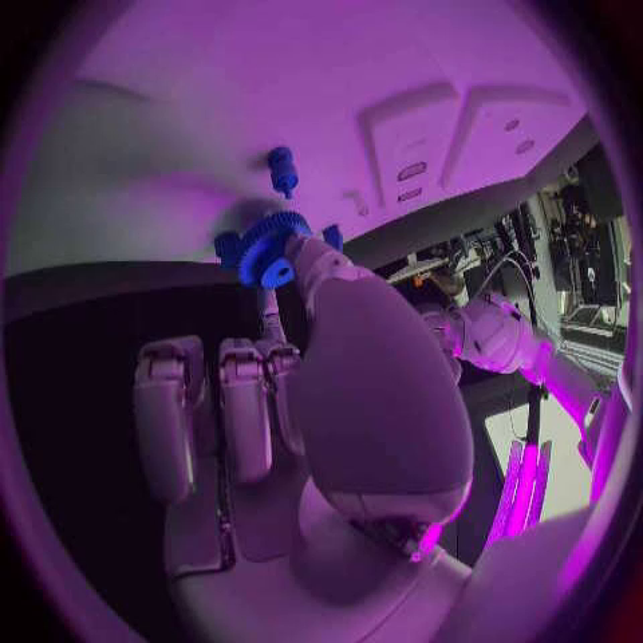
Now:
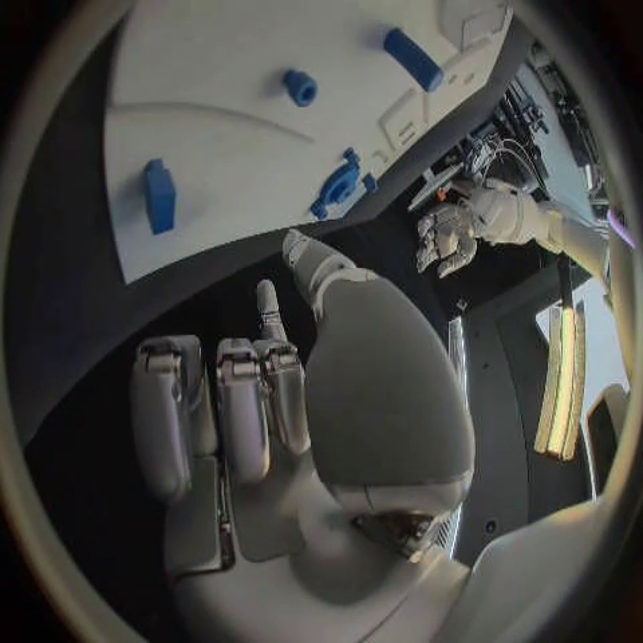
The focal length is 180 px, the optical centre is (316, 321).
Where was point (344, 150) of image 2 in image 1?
[270, 150]
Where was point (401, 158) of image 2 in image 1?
[388, 225]
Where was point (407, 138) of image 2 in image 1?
[408, 194]
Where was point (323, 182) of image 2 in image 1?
[229, 207]
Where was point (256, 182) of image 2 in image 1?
out of view
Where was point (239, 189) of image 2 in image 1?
out of view
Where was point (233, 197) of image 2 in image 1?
out of view
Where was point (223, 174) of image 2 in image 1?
out of view
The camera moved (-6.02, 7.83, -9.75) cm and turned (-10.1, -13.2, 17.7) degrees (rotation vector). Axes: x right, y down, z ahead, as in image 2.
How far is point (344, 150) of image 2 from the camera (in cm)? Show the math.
Same point in image 1: (270, 150)
Lens distortion: too large to triangulate
Depth by eye ≈ 16.5 cm
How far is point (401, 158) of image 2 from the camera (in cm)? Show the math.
Same point in image 1: (388, 225)
Lens distortion: too large to triangulate
Depth by eye ≈ 28.3 cm
